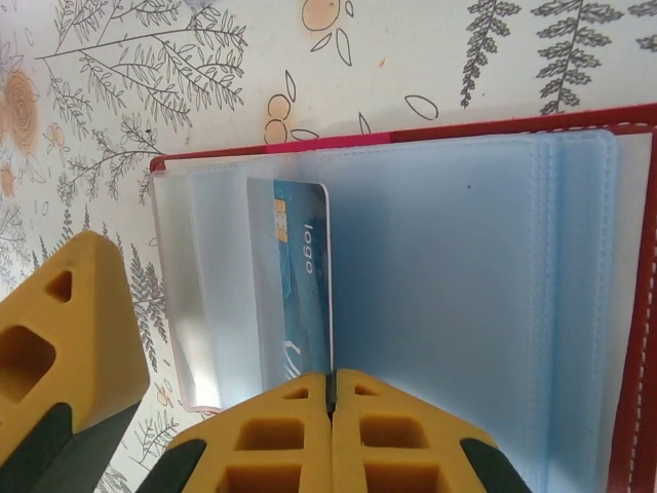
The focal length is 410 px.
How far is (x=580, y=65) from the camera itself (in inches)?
3.13

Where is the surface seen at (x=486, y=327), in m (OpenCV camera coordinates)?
(0.036, 0.019, 0.094)

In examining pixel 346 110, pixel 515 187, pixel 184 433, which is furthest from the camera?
pixel 346 110

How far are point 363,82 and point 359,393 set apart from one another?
0.077 metres

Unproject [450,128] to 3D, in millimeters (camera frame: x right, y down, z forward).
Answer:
(29, -28, 96)

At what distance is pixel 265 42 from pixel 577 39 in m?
0.084

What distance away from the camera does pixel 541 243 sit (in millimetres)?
85

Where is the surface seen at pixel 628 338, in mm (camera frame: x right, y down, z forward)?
(60, 19, 80)

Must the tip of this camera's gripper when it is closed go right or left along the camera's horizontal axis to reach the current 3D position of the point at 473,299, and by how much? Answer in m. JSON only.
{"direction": "right", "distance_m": 0.033}

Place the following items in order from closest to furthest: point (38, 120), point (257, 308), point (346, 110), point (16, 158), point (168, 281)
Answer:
point (346, 110)
point (257, 308)
point (168, 281)
point (38, 120)
point (16, 158)

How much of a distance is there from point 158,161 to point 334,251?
93 mm

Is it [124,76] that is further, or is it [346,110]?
[124,76]

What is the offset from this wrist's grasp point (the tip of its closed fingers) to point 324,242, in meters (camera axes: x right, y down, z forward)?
(-0.002, -0.035, 0.004)

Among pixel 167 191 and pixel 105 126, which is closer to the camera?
pixel 167 191

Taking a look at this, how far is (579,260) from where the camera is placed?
8.2 cm

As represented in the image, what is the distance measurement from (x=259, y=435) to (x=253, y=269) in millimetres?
72

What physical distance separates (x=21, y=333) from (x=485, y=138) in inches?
3.93

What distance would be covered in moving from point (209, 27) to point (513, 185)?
0.112 meters

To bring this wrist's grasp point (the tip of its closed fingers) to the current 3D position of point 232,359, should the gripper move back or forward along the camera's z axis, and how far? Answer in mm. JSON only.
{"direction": "forward", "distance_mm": 57}

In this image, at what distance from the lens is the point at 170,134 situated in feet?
0.515

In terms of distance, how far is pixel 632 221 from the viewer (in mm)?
76

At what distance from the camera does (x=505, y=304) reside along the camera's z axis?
0.091 m

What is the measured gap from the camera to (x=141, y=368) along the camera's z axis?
3.71 inches

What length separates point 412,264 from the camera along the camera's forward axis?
0.102m

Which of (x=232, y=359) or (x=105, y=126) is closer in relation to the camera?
(x=232, y=359)

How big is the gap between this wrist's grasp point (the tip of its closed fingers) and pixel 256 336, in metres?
0.054

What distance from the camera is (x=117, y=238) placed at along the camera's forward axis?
193mm
